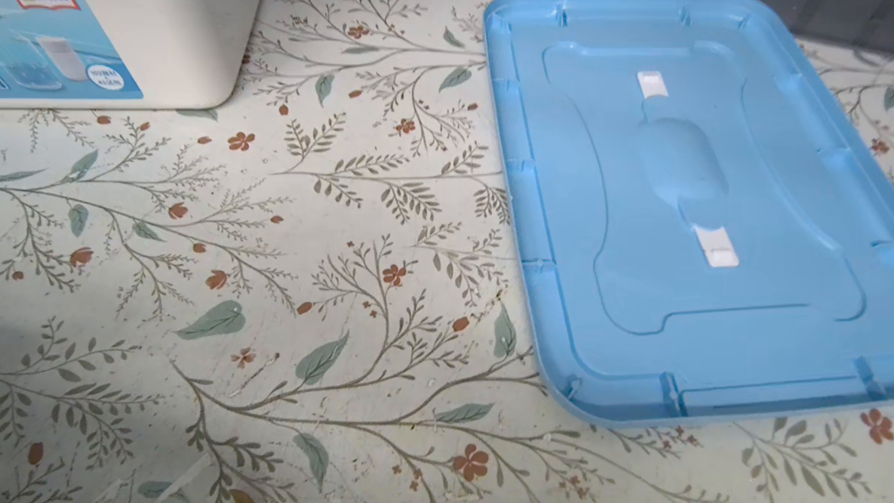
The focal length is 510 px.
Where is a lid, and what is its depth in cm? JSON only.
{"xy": [740, 283], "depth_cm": 29.2}
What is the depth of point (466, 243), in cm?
30.2
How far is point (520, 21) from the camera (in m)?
0.407
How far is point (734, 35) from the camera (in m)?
0.418
